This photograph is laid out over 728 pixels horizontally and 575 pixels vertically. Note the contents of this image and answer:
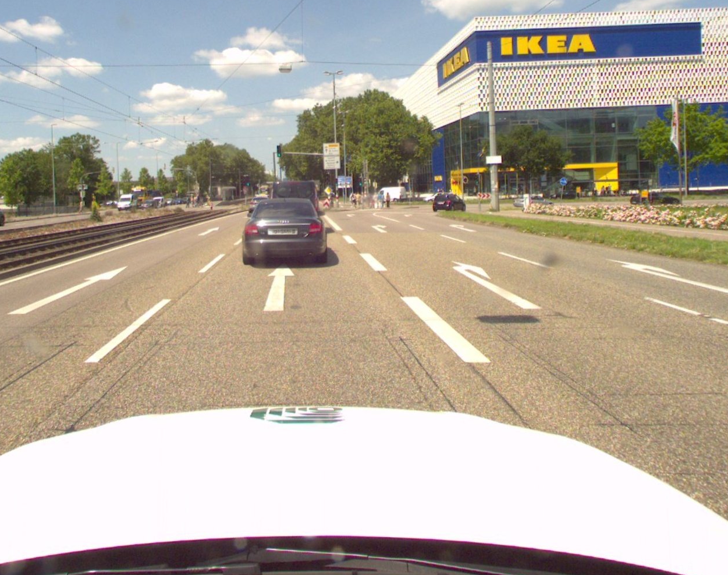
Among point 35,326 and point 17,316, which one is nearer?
point 35,326

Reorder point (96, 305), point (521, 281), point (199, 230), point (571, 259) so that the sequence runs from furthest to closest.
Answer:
point (199, 230) → point (571, 259) → point (521, 281) → point (96, 305)

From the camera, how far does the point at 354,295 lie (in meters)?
8.60

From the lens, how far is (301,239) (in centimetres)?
1155

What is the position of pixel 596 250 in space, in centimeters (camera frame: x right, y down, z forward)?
(565, -101, 1503)

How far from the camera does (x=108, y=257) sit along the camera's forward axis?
44.4 ft

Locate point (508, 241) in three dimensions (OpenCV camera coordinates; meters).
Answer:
(4.15, -1.42, 17.51)

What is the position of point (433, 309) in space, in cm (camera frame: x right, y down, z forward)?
(84, 25, 763)

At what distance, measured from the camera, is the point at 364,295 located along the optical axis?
28.3ft

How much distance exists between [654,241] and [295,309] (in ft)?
36.1

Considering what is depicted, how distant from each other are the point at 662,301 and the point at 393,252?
6.93m

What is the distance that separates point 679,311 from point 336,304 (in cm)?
426

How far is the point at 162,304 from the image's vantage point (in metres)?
7.71

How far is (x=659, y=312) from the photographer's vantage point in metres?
7.72

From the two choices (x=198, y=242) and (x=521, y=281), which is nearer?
(x=521, y=281)

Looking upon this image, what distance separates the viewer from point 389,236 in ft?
64.1

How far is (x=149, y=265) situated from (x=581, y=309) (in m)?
8.74

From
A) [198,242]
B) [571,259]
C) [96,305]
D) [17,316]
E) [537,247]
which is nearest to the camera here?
[17,316]

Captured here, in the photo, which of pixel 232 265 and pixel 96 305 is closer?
pixel 96 305

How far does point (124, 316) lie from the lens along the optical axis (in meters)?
7.01

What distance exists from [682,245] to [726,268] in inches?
101

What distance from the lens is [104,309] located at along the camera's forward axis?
7536mm

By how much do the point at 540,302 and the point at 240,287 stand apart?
4515mm
